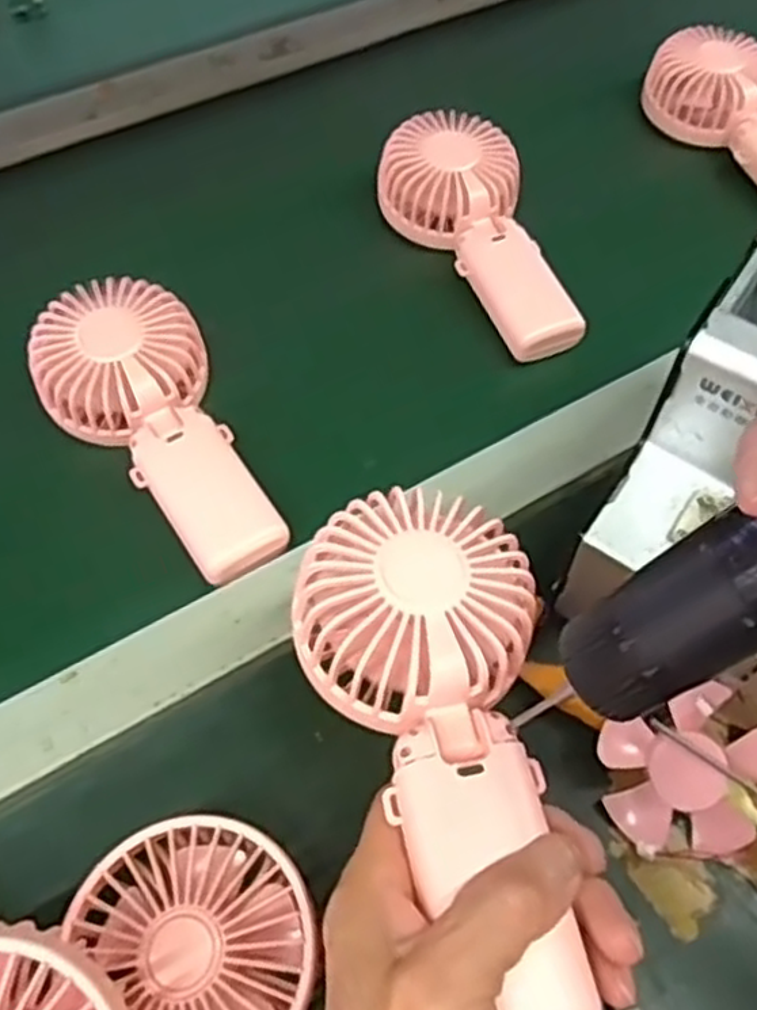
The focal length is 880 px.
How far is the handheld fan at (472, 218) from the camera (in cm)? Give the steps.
Edge pixels: (423, 112), (525, 362)
Physical size: about 16.6 cm
Apparent size = sqrt((525 - 423)^2 + (362 - 112)^2) = 270 px
Depth = focal length * physical size / apparent size = 880 * 16.6 / 270 = 54.1 cm
